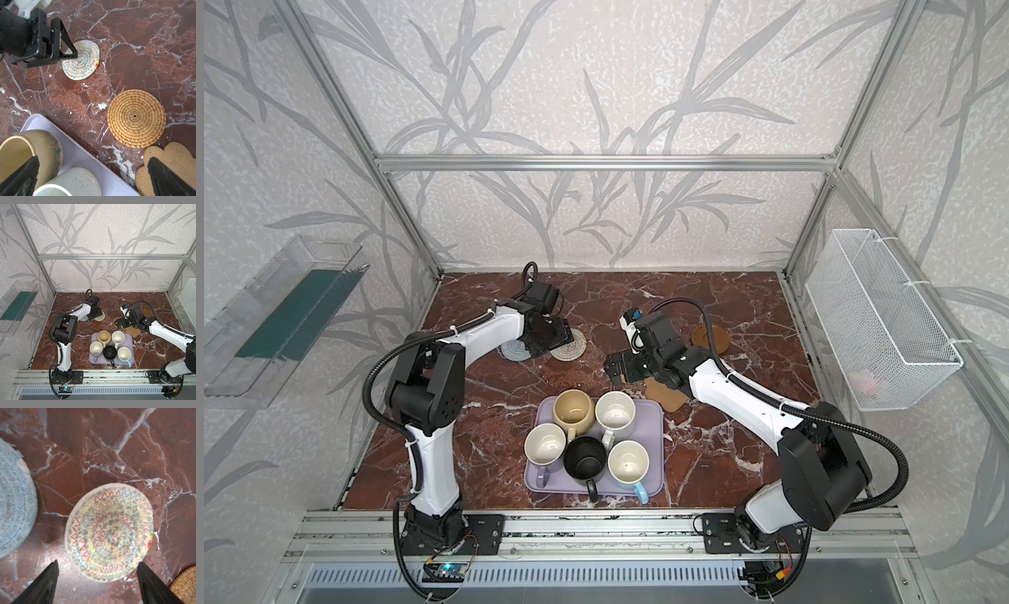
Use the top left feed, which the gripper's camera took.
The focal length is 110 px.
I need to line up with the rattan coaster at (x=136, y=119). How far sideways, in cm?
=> 9.0 cm to the right.
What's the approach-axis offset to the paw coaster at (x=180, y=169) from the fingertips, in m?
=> 0.049 m.
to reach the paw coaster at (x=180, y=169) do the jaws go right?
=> Yes.
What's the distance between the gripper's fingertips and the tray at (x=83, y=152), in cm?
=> 14.9 cm.
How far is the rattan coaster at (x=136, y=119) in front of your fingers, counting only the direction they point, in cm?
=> 11.5 cm.
